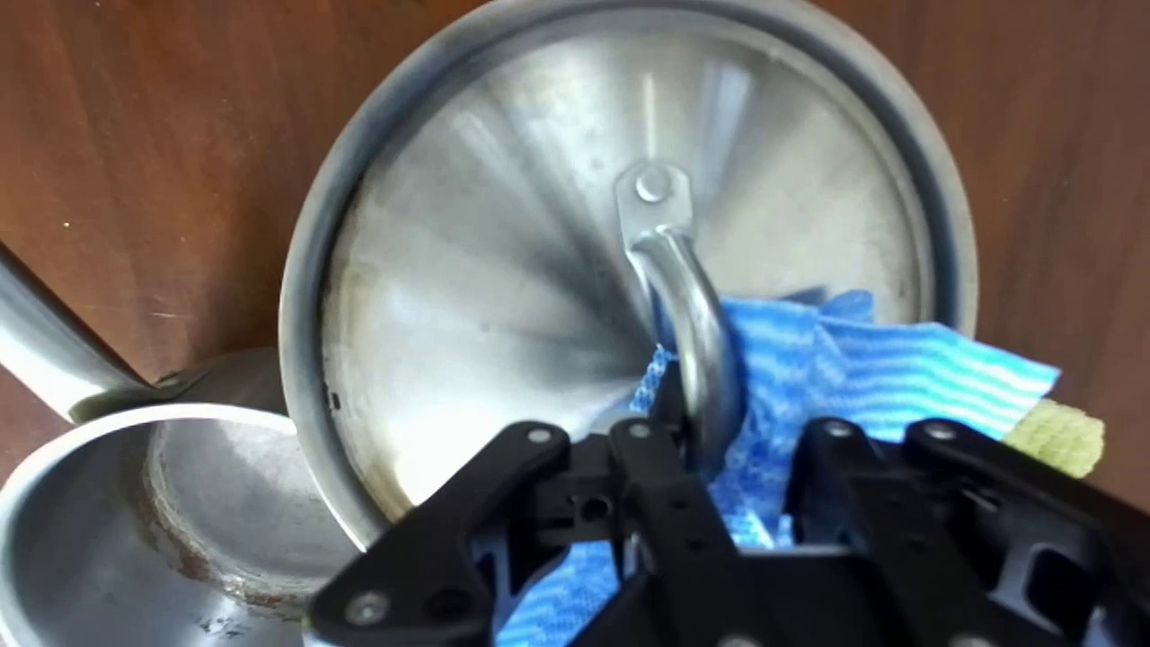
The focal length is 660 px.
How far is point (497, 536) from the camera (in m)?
0.103
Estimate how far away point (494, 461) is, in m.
0.115
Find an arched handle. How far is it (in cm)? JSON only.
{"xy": [706, 359], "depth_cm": 14.2}
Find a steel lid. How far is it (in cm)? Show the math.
Location: (466, 296)
Endpoints: (280, 324), (922, 103)
Apparent size = sqrt((922 - 280)^2 + (324 - 103)^2) = 679 px
Physical size ≈ 17.9 cm
Distance = focal length * physical size / apparent size = 660 * 17.9 / 679 = 17.4 cm
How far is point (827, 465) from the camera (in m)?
0.116
